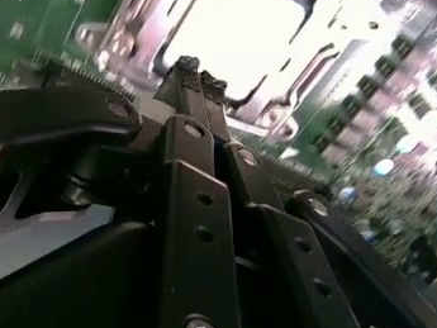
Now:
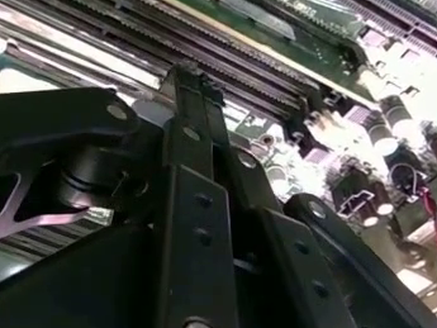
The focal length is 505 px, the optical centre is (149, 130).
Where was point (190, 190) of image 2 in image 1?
on the gripper
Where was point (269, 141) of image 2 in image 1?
out of view
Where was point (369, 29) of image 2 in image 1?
out of view
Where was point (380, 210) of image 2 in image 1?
out of view
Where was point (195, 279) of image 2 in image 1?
on the gripper
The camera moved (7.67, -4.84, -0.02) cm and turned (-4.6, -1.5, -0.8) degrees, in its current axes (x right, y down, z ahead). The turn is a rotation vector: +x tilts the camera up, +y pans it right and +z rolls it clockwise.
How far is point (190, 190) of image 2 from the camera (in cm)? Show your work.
Same point in image 1: it moves with the camera, so can't triangulate
Estimated depth ≈ 9.2 cm
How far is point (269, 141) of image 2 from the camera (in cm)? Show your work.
Same point in image 1: out of view, so can't triangulate
Estimated depth ≈ 18.9 cm
